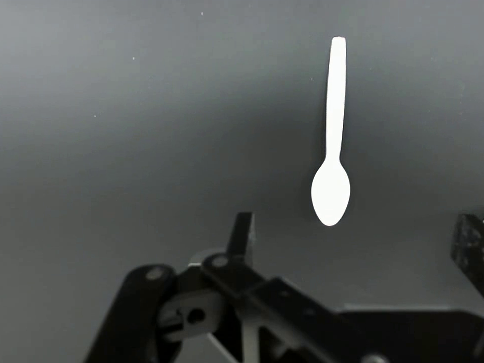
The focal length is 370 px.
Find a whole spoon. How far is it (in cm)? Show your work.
Location: (336, 121)
Opposite edges: (330, 48), (330, 226)
Span in pixels = 226 - 48 = 178 px
Physical span ≈ 14.4 cm
Depth = focal length × physical span / span in pixels = 370 × 14.4 / 178 = 29.9 cm
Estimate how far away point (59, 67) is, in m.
0.278
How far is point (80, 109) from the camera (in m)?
0.288
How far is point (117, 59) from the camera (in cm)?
27.7
